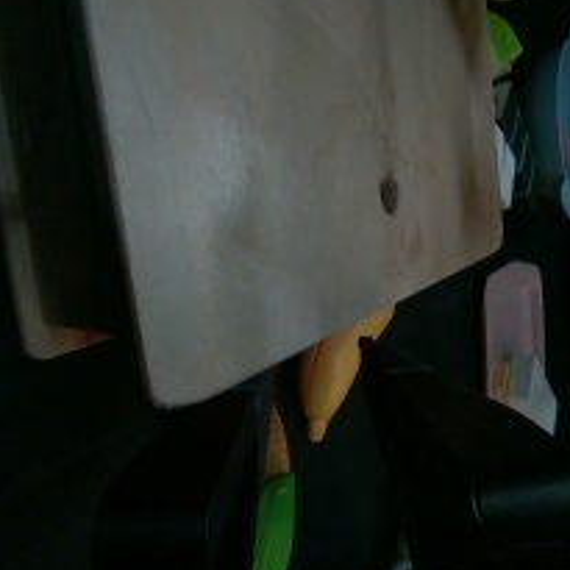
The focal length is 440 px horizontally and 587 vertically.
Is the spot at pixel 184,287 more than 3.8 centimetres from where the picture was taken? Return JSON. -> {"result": true}
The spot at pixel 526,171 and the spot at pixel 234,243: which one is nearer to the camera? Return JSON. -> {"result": "spot at pixel 234,243"}
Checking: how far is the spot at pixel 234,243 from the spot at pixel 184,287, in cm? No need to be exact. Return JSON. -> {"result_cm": 1}
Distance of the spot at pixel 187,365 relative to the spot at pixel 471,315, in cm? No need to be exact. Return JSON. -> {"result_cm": 34}
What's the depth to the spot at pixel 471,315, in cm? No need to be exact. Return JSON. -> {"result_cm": 36}
